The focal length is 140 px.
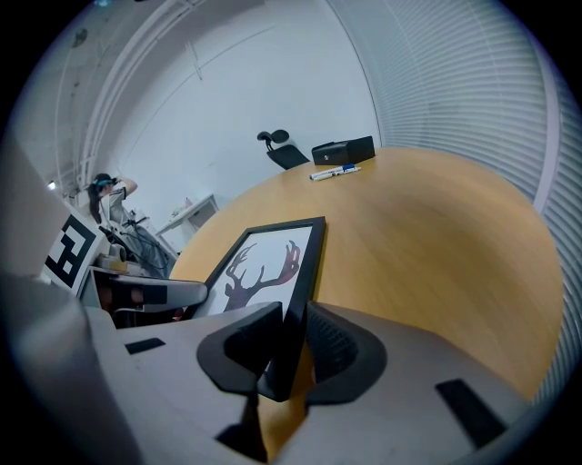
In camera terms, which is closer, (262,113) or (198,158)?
(262,113)

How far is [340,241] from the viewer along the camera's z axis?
0.17 meters

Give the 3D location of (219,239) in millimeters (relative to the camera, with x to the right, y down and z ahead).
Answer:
(-189, 23, 325)

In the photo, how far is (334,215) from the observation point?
226 mm

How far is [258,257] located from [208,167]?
202.8 cm

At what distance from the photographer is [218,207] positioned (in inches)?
77.89

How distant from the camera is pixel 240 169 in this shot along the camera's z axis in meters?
1.62

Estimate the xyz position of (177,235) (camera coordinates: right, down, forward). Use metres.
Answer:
(-2.393, 0.114, 2.338)

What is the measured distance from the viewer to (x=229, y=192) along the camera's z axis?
1.82 meters

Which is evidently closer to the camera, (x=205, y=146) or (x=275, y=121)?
(x=275, y=121)

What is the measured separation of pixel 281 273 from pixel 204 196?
2287 millimetres

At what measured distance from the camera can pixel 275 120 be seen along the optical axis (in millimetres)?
1264

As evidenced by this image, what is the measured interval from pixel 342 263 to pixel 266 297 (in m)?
0.09

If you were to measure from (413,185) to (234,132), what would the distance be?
6.017 feet

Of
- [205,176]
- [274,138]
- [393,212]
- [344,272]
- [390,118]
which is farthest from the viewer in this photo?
[205,176]

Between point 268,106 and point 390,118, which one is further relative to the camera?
point 268,106

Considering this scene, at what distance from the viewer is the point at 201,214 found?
2.02 metres

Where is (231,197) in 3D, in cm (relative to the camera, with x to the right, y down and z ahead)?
(-90.5, -47.6, 186.6)

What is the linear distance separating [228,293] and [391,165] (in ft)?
1.67

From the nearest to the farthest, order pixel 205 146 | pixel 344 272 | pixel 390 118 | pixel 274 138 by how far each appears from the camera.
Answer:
pixel 344 272 → pixel 390 118 → pixel 274 138 → pixel 205 146

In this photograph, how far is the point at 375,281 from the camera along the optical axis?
112mm

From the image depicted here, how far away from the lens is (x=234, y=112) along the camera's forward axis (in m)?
1.22

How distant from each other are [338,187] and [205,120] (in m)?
1.99
